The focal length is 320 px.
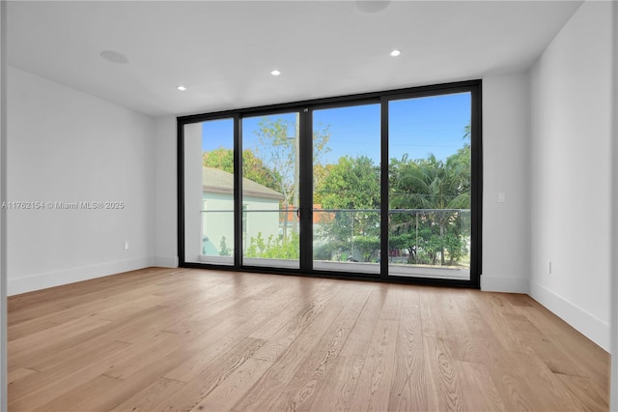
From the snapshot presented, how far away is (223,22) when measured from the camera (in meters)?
2.57

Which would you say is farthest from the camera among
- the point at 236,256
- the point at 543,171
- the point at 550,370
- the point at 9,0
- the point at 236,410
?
the point at 236,256

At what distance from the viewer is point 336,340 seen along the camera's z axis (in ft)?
7.14

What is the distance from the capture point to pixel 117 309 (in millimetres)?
2867

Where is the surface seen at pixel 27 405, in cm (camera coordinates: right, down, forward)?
(-127, 90, 144)

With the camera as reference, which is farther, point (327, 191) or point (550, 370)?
point (327, 191)

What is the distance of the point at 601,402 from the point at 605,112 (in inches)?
68.9

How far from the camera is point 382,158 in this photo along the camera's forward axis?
13.4ft

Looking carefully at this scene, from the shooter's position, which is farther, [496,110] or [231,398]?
[496,110]

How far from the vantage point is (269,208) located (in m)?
4.82

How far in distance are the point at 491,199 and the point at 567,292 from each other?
126 centimetres

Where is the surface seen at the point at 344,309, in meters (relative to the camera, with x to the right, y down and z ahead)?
(0.32, 0.94, 2.90)

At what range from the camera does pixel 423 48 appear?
296 centimetres

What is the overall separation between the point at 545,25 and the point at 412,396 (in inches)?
117

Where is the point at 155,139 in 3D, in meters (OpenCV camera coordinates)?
(-2.52, -1.09, 5.24)

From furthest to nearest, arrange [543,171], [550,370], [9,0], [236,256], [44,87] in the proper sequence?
[236,256], [44,87], [543,171], [9,0], [550,370]

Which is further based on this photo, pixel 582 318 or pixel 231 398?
pixel 582 318

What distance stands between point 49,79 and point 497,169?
207 inches

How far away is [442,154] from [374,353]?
282cm

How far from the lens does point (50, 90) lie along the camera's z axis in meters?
3.74

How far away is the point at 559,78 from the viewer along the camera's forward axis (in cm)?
275

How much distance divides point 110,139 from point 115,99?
569 millimetres

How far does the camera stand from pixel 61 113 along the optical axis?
12.7 ft
